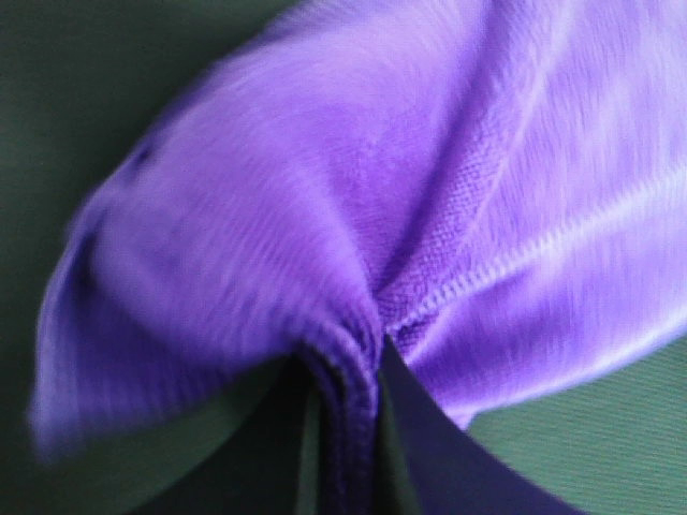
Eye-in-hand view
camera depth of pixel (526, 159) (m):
0.15
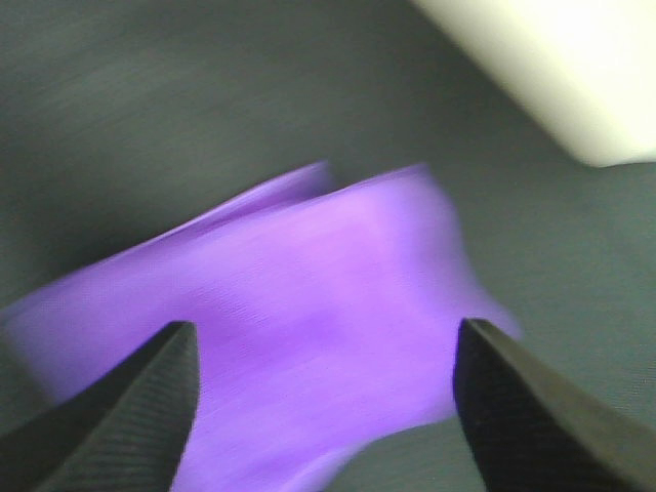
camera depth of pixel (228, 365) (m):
0.23
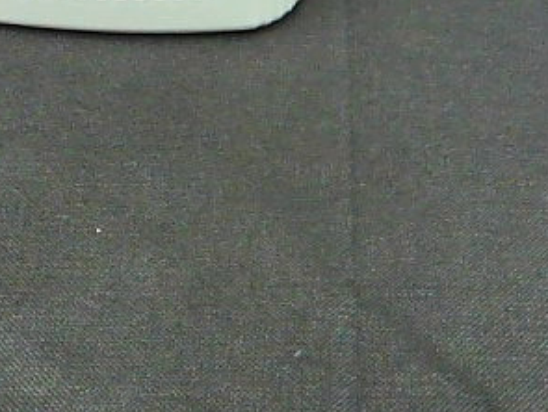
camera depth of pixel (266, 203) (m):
0.44
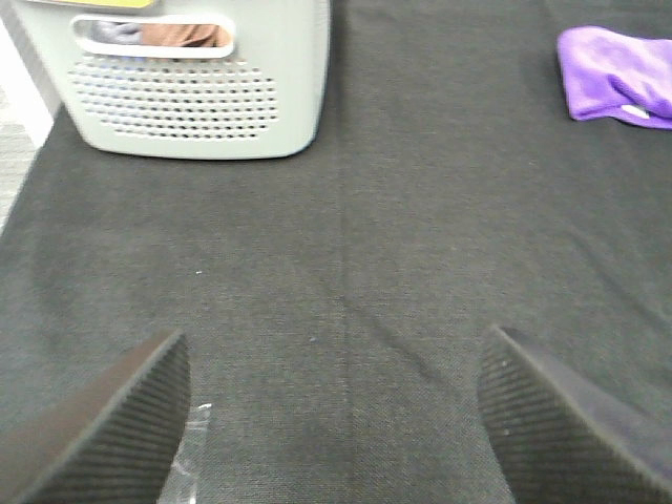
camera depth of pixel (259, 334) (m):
0.39
